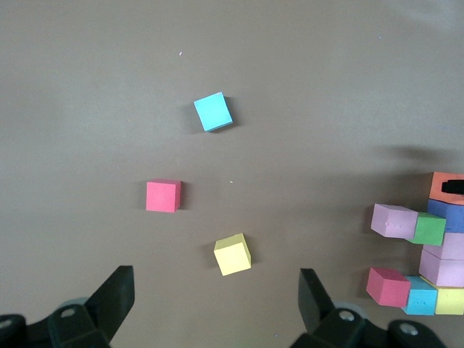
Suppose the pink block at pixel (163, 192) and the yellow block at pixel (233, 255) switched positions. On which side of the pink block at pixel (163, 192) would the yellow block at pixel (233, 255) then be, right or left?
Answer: Left
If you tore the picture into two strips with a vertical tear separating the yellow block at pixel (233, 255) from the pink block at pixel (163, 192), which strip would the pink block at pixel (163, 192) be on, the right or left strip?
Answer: Left
